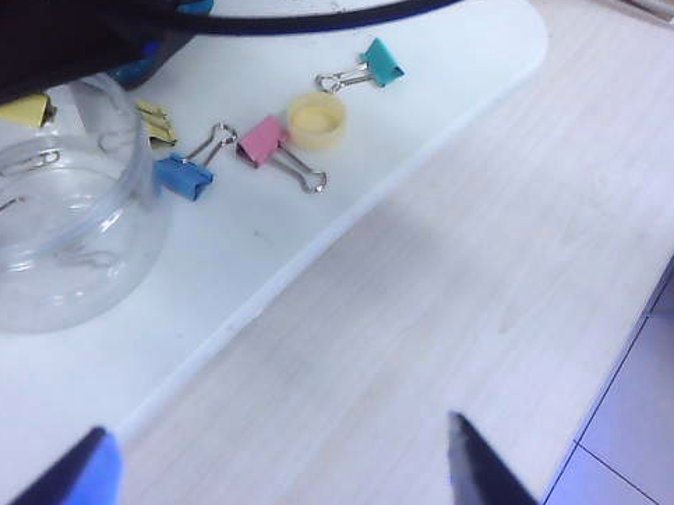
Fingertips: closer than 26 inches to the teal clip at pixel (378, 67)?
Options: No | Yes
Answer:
Yes
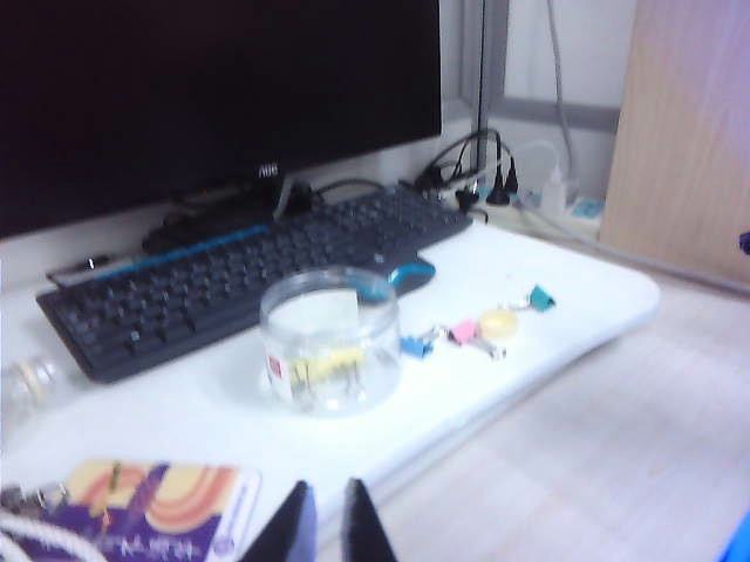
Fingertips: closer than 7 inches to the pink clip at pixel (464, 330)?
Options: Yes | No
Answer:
No
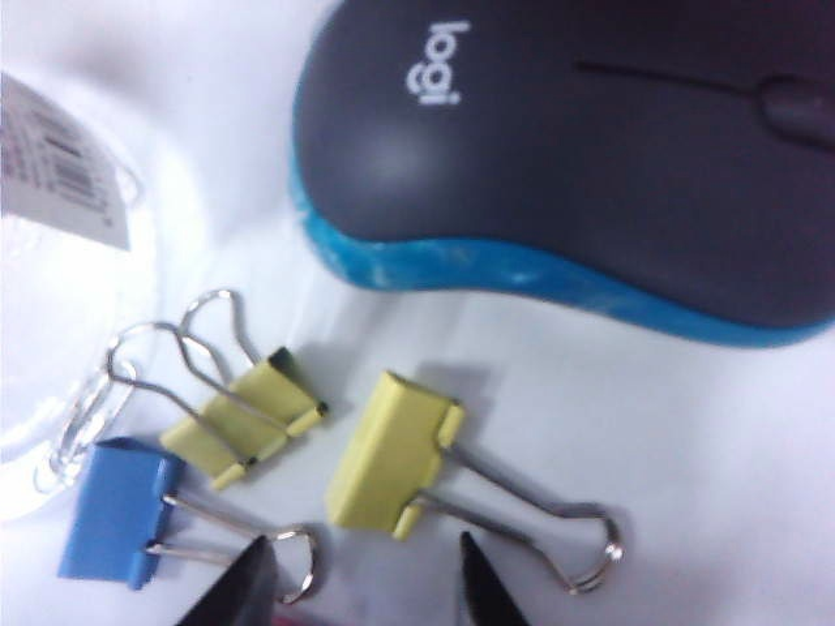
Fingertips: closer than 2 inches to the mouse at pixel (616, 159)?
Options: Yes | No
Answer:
No
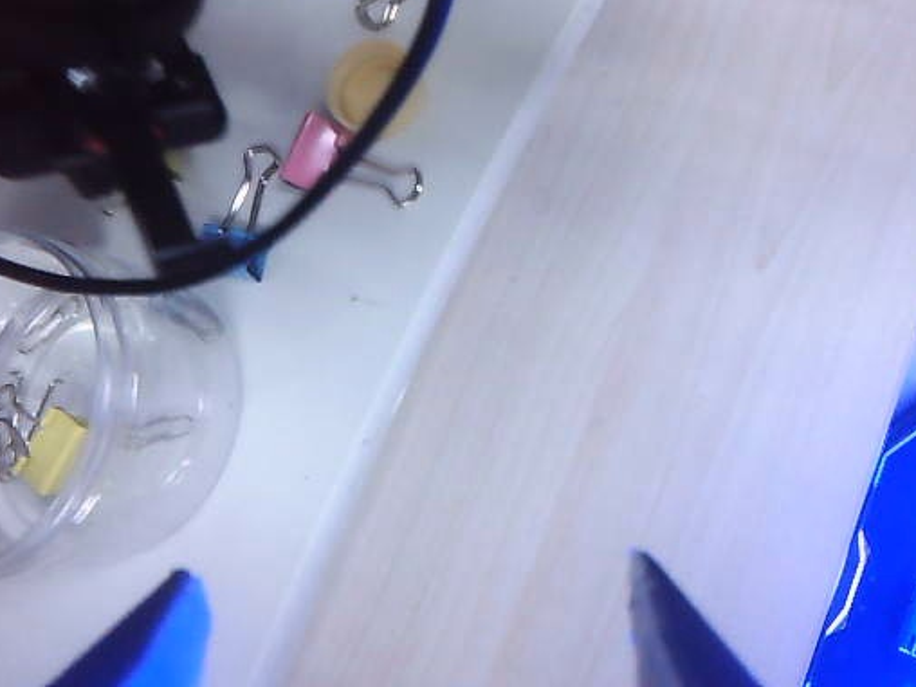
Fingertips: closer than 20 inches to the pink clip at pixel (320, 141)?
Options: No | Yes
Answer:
Yes
